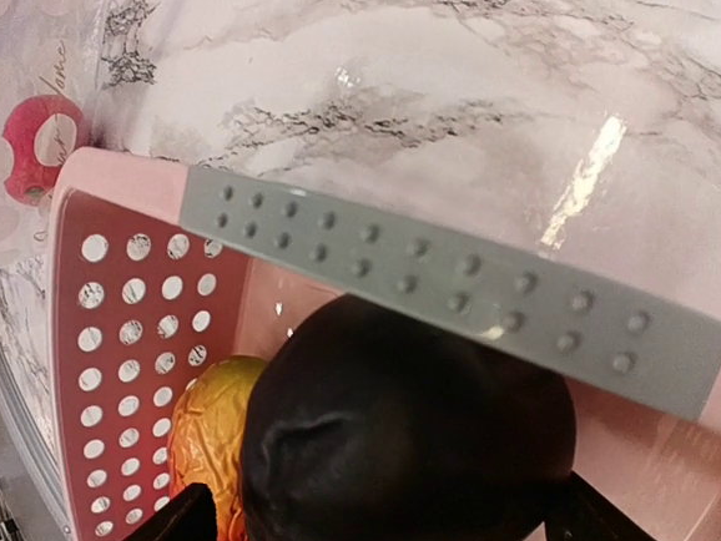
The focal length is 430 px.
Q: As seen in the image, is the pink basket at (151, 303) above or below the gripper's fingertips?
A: above
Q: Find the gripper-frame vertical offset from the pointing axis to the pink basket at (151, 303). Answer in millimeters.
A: 25 up
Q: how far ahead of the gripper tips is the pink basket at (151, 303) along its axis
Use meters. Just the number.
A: 0.057
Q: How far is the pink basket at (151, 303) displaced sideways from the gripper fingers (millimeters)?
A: 76 left
